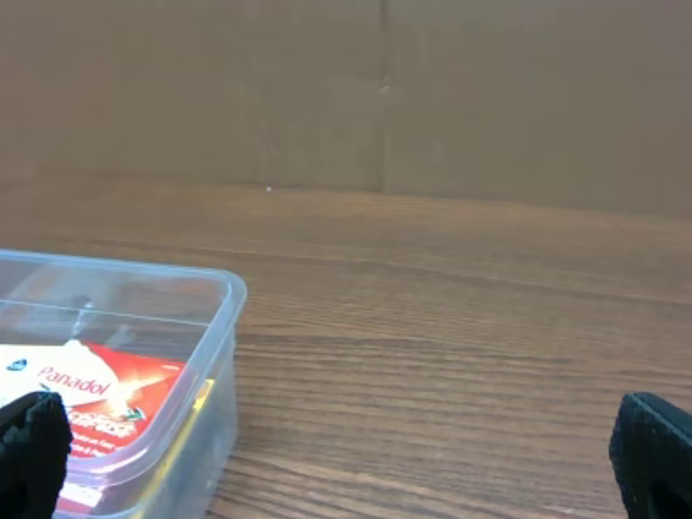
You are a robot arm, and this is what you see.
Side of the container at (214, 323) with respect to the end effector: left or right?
left
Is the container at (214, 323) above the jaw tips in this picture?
yes
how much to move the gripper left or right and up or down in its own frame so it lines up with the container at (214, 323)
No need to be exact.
left: 5 cm, down: 8 cm
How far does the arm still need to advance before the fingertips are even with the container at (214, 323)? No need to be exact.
14 cm
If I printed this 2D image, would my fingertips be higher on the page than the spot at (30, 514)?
yes
